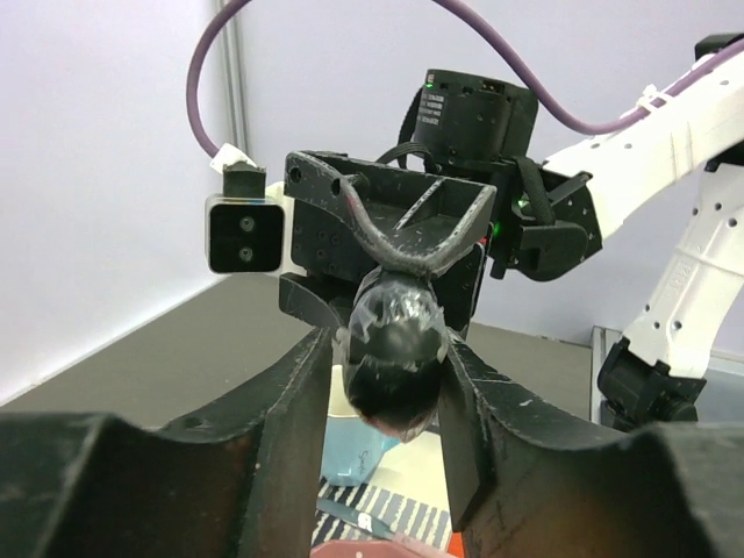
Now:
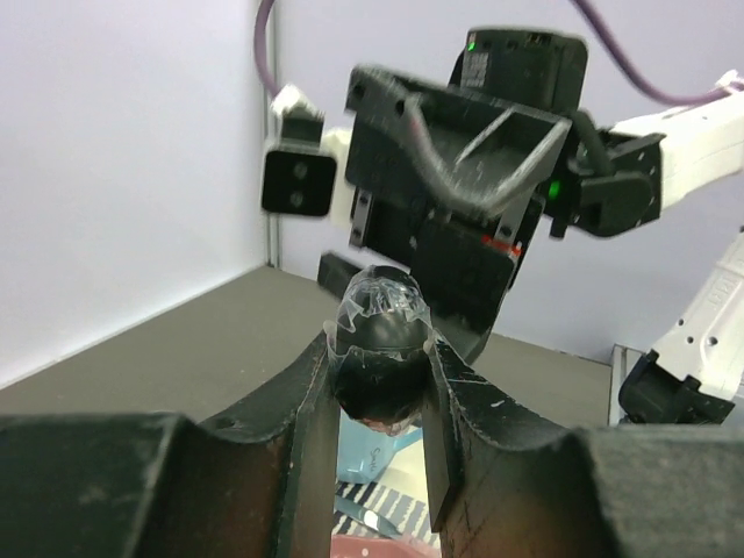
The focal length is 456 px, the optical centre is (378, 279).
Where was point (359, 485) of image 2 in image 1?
[350, 488]
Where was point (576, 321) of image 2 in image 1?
[555, 306]
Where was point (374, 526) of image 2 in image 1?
[368, 527]
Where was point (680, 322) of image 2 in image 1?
[646, 308]
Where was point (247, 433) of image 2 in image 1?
on the gripper
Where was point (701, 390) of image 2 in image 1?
[671, 373]
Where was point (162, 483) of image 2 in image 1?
on the gripper
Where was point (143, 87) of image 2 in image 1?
[103, 98]
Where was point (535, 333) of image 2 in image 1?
[516, 319]
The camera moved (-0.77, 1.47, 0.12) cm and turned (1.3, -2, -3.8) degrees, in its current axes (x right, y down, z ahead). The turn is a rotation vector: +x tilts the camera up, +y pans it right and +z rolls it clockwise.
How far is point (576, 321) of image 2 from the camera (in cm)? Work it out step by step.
In image 1: (555, 306)
Lens distortion: small
Corrected for the turn = (555, 306) rotated by (-1.3, 2, 3.8) degrees = (571, 329)
Disparity in y = 329 - 321 = 8 px, too small to triangulate
Depth ≈ 79.9 cm
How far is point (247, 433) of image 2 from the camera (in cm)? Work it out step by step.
In image 1: it moves with the camera, so can't triangulate
Depth ≈ 6.9 cm
